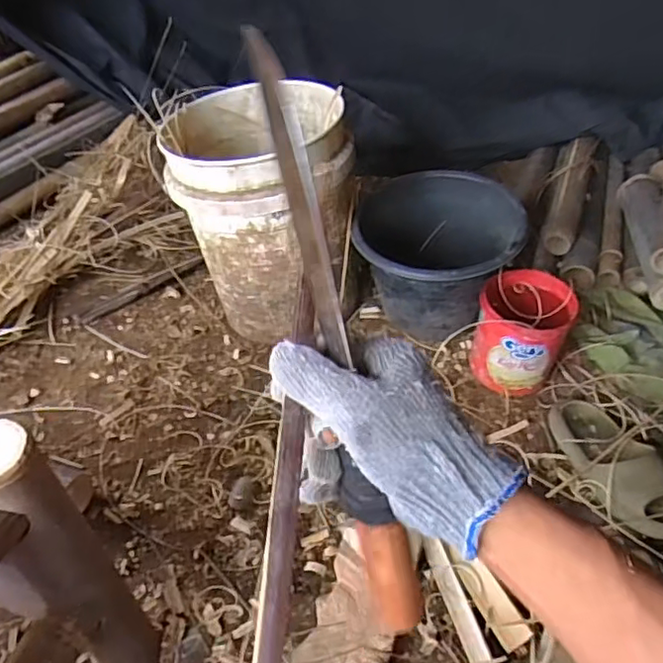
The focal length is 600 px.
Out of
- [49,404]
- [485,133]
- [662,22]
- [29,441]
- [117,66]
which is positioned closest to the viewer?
[29,441]

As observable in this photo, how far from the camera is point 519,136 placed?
1.36 m

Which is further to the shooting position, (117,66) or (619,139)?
(117,66)

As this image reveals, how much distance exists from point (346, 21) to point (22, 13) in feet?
2.67

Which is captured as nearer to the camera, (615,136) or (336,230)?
(336,230)

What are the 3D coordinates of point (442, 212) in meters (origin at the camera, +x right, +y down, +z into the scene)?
(0.210, -0.225, 1.125)

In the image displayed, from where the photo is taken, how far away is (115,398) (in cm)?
102.8

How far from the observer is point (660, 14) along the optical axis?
46.58 inches

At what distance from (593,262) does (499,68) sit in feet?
1.75

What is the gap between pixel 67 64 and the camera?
58.98 inches

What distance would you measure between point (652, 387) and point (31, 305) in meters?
1.11

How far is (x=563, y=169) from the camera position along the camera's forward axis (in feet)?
4.01

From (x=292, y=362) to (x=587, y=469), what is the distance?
25.94 inches

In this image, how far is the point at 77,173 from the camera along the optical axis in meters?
1.34

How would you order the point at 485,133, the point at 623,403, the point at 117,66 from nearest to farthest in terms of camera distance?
the point at 623,403
the point at 485,133
the point at 117,66

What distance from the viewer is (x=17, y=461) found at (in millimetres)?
446

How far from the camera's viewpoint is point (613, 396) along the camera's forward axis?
0.95 meters

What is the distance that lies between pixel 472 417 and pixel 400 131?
874 mm

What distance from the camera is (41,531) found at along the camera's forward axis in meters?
0.49

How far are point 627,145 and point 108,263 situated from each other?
3.721 feet

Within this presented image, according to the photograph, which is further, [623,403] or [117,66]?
[117,66]

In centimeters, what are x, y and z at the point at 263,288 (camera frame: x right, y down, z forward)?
(-11.2, -7.1, 99.0)

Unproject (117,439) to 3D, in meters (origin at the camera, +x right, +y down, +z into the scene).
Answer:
(-0.345, 0.174, 0.960)
